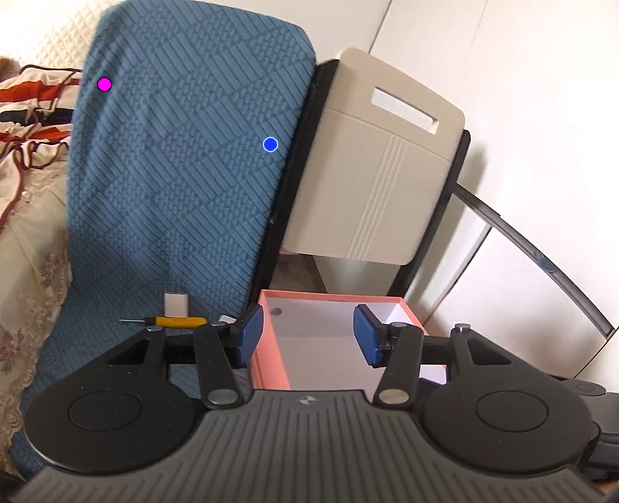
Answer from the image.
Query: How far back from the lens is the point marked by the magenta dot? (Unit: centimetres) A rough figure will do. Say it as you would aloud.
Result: Thirty centimetres
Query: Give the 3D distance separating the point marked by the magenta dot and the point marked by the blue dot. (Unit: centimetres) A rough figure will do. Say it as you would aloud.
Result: Twenty-nine centimetres
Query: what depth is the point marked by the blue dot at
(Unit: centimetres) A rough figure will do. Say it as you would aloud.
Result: Forty-two centimetres
